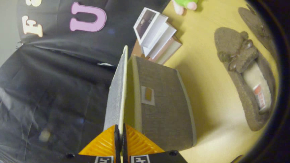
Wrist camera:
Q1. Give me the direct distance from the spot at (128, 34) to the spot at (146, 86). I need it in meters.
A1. I get 0.771 m.

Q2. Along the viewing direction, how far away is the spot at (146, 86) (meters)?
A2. Roughly 0.225 m from the viewpoint.

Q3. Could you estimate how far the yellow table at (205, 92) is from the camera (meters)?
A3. Its depth is about 0.262 m.

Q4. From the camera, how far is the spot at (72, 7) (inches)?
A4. Roughly 20.1 in.

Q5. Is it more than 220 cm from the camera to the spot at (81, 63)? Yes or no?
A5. no

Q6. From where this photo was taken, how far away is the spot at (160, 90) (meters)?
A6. 0.242 m or so.

